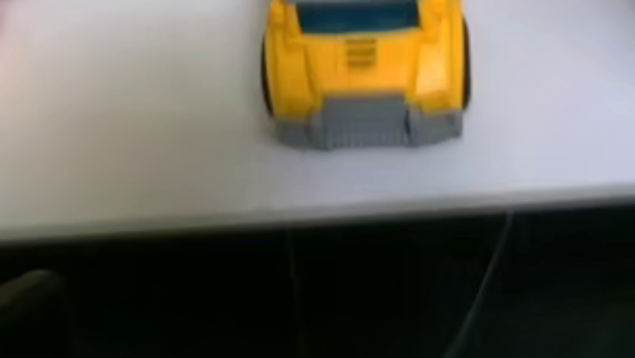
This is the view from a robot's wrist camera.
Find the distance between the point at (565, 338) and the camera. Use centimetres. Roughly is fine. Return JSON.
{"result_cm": 27}
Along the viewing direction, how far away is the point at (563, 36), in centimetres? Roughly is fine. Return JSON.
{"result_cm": 23}
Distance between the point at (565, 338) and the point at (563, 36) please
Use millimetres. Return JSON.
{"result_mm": 124}
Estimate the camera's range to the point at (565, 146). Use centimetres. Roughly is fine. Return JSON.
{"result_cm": 21}
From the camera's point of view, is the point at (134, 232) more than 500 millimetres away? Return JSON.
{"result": false}
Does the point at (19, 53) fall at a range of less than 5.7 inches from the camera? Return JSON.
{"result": false}
